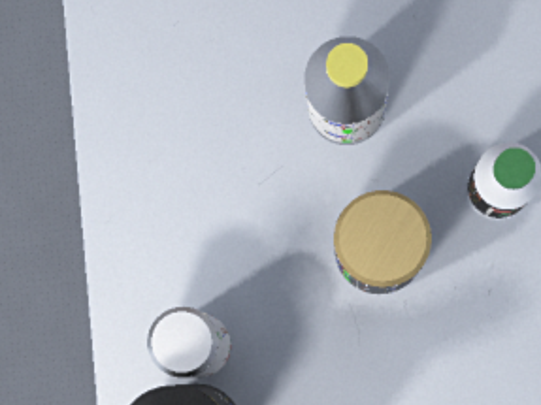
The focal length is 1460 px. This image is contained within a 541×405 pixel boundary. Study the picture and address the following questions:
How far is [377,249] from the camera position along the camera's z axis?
110.7cm

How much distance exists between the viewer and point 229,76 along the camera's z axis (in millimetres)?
1240

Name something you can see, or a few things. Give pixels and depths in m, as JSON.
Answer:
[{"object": "can", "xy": [381, 242], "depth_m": 1.107}]

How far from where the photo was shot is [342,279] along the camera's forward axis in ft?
3.99

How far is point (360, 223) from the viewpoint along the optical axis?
1.11 meters

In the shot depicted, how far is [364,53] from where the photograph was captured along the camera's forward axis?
41.71 inches
